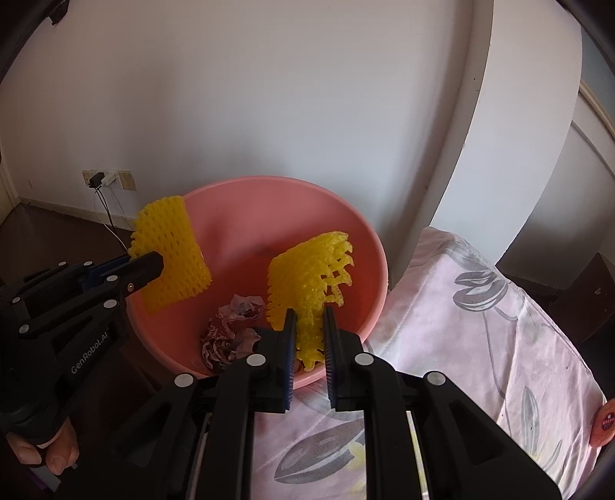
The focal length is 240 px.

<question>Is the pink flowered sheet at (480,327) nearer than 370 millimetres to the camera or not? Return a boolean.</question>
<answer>True</answer>
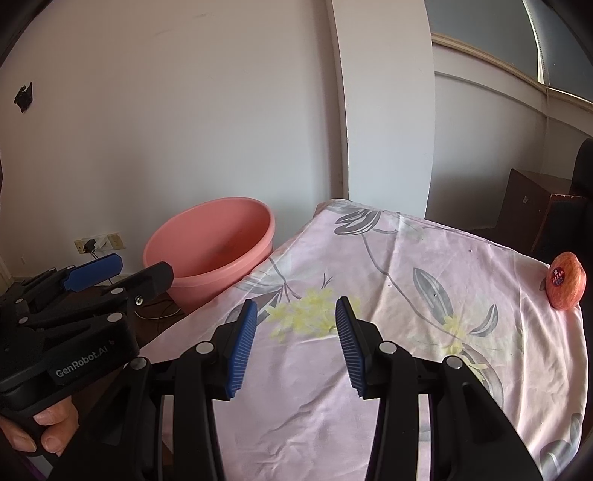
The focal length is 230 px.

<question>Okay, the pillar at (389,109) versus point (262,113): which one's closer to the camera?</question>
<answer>The pillar at (389,109).</answer>
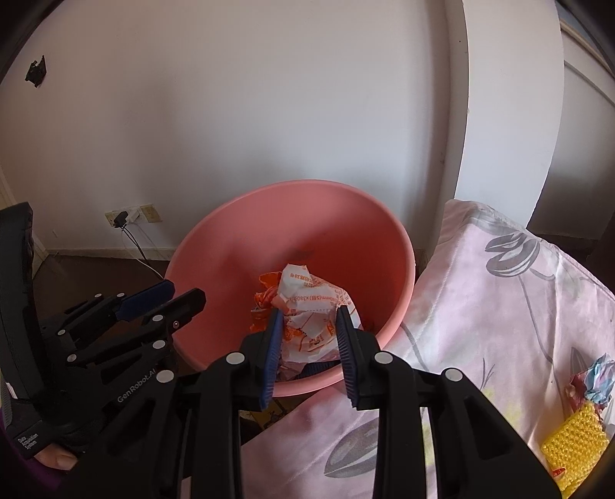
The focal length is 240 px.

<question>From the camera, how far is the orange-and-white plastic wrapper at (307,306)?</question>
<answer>Around 121 millimetres.</answer>
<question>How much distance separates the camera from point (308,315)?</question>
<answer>Around 121 millimetres.</answer>
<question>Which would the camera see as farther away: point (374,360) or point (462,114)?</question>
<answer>Point (462,114).</answer>
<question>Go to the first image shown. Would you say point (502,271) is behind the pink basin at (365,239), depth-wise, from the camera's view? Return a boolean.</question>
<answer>True</answer>
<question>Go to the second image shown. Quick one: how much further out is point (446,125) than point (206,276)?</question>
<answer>Around 451 millimetres.</answer>
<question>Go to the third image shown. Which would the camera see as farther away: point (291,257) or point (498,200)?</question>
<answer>Point (498,200).</answer>
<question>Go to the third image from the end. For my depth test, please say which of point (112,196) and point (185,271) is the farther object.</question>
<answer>Point (112,196).</answer>
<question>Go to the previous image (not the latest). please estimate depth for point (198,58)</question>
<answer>Around 491 millimetres.</answer>
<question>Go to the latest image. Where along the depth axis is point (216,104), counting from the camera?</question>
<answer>Around 476 millimetres.</answer>
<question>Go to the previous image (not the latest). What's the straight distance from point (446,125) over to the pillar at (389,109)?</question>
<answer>Around 432 millimetres.</answer>
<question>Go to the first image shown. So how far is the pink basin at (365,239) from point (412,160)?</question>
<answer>Around 419 millimetres.</answer>
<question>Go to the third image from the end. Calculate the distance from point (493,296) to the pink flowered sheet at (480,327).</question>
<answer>Around 48 millimetres.</answer>
